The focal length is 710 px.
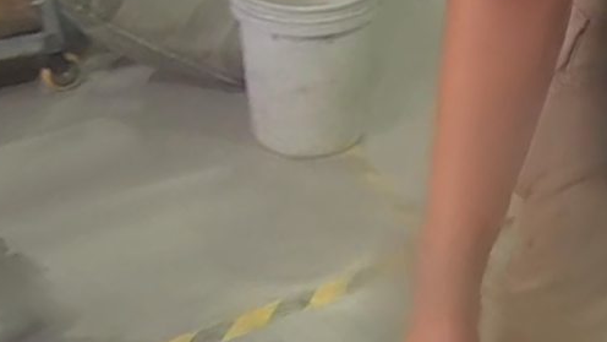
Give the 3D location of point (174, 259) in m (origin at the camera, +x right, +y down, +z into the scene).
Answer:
(-0.256, 0.175, 1.456)

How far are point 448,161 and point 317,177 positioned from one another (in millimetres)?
1209

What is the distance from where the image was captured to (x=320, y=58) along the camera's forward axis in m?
1.600

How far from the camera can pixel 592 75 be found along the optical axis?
0.584 metres

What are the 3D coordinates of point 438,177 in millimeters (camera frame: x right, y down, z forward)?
(87, 4, 450)

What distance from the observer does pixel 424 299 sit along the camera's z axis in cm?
45.4

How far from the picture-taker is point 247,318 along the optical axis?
1.285 m

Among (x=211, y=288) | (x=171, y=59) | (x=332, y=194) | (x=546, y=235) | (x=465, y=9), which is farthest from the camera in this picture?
(x=171, y=59)

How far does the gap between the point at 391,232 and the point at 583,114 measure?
785 mm

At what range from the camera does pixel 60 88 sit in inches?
77.58

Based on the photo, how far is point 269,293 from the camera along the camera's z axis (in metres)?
1.434

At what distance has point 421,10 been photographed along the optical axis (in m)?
1.955

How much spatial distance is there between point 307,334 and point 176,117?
816mm

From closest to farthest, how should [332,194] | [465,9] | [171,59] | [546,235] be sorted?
[465,9], [546,235], [332,194], [171,59]

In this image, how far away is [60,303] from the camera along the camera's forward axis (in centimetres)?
135.5

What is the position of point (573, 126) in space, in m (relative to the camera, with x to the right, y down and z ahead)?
(0.236, -0.038, 0.603)

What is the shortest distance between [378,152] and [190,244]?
49.6cm

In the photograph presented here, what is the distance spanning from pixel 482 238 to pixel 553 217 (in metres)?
0.228

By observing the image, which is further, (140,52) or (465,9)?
(140,52)

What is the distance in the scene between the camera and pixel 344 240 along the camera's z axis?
1.536m

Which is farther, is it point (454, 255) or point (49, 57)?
point (49, 57)

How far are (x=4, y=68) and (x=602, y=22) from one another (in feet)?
5.523

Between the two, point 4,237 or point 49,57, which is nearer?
point 4,237
